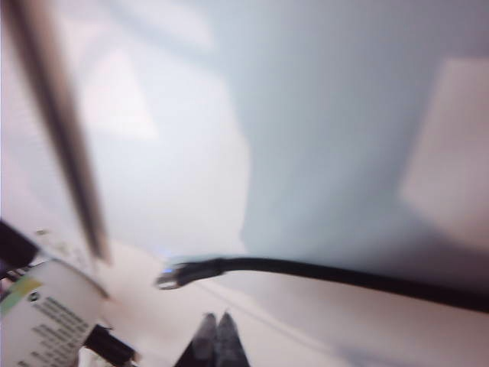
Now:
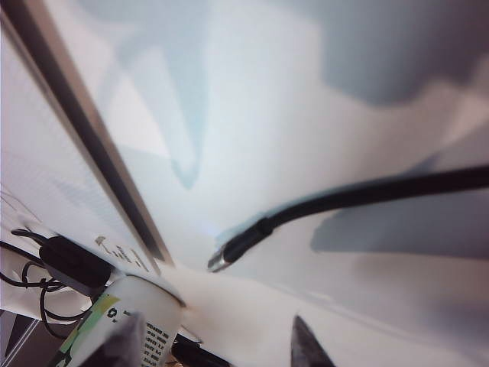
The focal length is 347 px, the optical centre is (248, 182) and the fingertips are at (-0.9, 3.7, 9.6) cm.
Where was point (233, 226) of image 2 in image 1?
[189, 255]
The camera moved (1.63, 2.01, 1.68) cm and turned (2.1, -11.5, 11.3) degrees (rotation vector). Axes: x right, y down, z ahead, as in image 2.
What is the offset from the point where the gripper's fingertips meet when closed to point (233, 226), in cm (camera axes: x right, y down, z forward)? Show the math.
Same point in image 1: (189, 255)
Lens distortion: small
Corrected for the turn = (189, 255) rotated by (-2.1, 11.5, -11.3) degrees = (275, 271)
Parallax in y = 271 - 226 = 45 px
Pixels from centre = 271 - 182 = 89 px
Depth = (focal length * move down - pixels from centre * move ahead) / parallax = (347 * 2.01 - 89 * 1.68) / 45 = (697.47 - 149.52) / 45 = 547.95 / 45 = 12.2 cm
Right of the camera = (x - centre x) * depth / focal length = (233 - 248) * 12.2 / 347 = -0.5 cm
Down from the camera = (y - centre y) * depth / focal length = (226 - 182) * 12.2 / 347 = 1.5 cm
From the fingertips = (right, down, depth) - fingertips = (-0.5, 1.5, 12.2) - (-0.9, 3.7, 9.6) = (0.4, -2.2, 2.6) cm
Between the fingers? no
